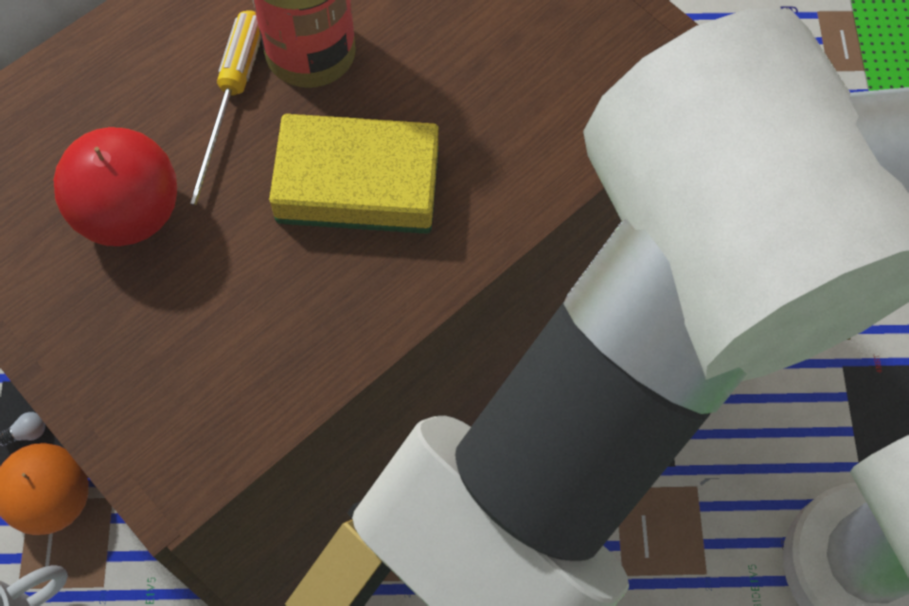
Comparing the sponge at 355,173 with the bulb at 24,429, the object at greater depth is the bulb.
Of the point at 479,545 and the screwdriver at 232,77, the one sitting further away is the screwdriver at 232,77.
As the crow flies, the screwdriver at 232,77 to the bulb at 24,429 is 15.6 inches.
Comparing how far the point at 420,282 and the point at 800,522 are from the camera, the nearer is the point at 420,282.
The point at 742,256 lies at roughly 14.3 inches from the camera.
